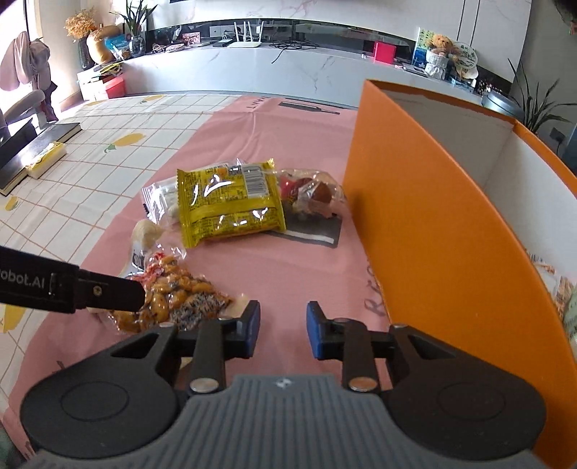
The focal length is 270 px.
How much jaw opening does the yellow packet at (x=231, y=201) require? About 0.08 m.
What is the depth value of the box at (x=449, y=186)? About 0.11 m.
